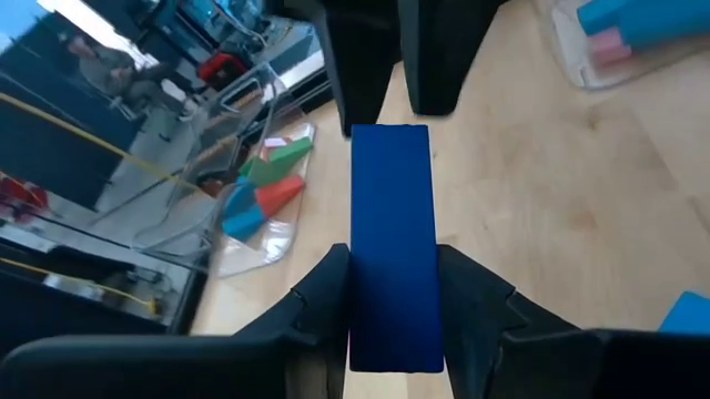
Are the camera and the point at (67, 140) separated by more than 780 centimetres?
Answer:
no
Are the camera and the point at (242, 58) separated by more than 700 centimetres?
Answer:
no
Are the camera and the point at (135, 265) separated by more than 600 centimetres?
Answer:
no
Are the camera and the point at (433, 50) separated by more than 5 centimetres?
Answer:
yes
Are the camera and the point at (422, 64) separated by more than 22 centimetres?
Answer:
no
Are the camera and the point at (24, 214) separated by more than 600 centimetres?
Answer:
no
